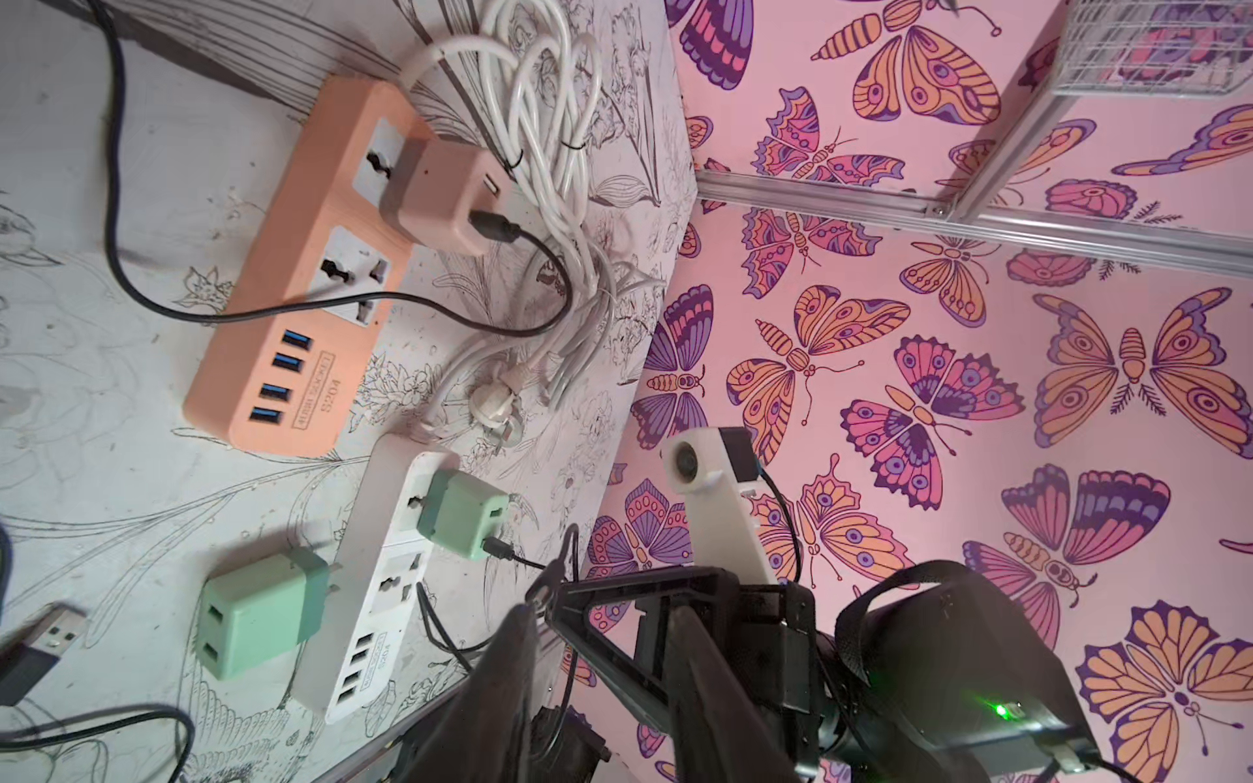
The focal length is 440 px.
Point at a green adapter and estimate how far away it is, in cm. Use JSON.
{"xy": [263, 601], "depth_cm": 20.4}
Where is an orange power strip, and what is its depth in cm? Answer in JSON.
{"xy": [280, 373], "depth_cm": 18.1}
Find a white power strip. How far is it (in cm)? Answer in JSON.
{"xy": [350, 654], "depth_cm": 25.7}
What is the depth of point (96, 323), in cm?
14.9
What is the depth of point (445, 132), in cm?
25.6
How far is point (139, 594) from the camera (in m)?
0.18
